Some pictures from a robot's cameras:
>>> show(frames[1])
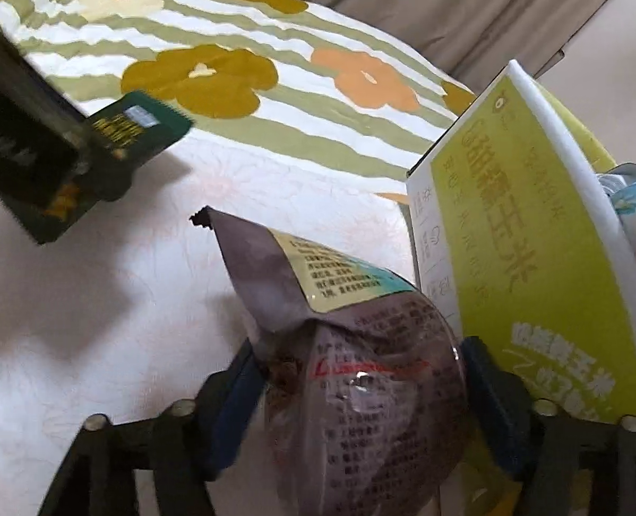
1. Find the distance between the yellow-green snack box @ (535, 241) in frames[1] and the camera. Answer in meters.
0.104
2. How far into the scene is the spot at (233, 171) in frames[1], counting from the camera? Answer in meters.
0.161
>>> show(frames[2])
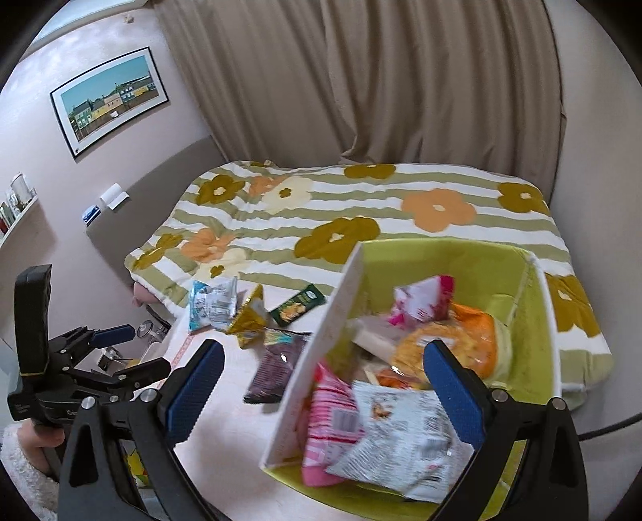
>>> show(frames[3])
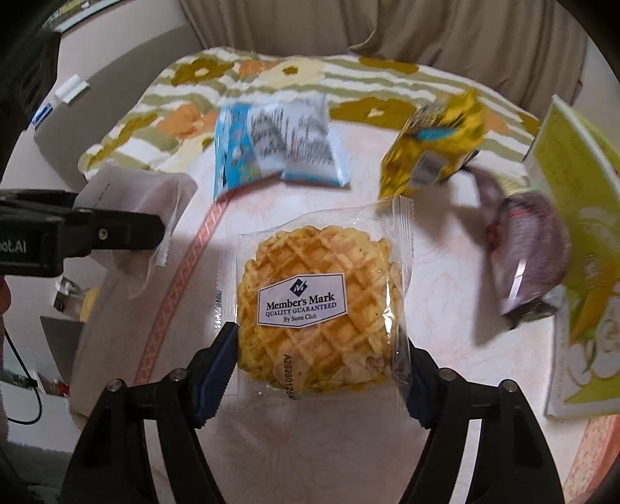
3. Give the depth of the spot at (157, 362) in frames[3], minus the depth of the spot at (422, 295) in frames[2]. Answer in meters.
-0.143
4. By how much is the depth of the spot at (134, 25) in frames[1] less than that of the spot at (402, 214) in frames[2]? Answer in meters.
0.378
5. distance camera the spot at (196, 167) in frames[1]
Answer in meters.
0.151
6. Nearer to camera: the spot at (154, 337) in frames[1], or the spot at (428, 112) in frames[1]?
spot at (154, 337) in frames[1]
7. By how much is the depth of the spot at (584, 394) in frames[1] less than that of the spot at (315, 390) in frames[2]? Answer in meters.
0.155
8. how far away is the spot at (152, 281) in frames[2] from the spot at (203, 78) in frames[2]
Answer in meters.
1.423
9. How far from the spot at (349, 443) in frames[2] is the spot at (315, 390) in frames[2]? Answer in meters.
0.063
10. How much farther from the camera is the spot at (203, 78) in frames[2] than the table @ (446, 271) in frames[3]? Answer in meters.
0.982
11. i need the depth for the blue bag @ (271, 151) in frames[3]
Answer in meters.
0.182
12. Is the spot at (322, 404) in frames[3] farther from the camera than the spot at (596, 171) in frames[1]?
no
